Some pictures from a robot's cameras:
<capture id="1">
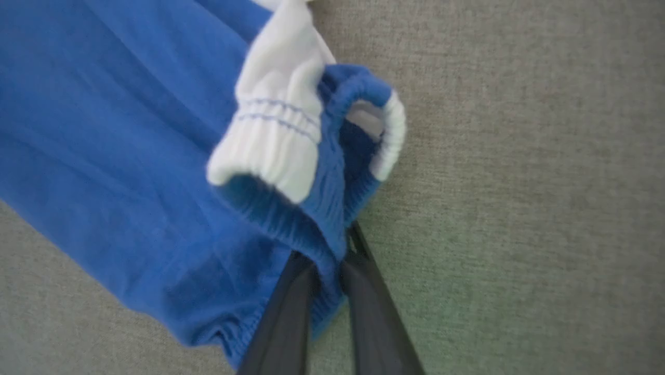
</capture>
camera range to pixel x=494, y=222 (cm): 9.7
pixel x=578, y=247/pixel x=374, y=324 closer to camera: pixel x=374, y=324
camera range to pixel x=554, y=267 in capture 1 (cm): 9.4
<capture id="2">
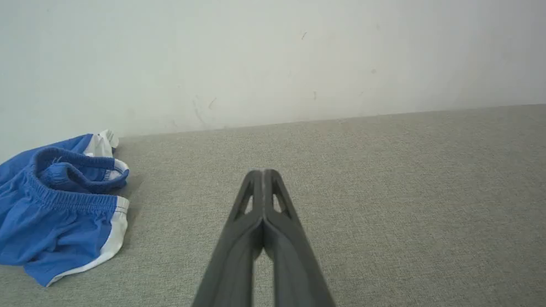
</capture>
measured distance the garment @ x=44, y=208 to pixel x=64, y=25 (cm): 40.8
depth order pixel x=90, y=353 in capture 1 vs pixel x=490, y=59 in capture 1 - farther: pixel x=90, y=353 in capture 1
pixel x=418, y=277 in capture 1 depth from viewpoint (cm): 10.0
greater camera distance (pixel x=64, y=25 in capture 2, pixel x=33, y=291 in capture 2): pixel x=64, y=25 in capture 2
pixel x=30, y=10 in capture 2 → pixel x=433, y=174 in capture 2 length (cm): 69.6
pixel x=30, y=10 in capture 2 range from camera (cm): 45.4
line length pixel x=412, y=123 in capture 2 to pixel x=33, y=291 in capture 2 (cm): 52.0
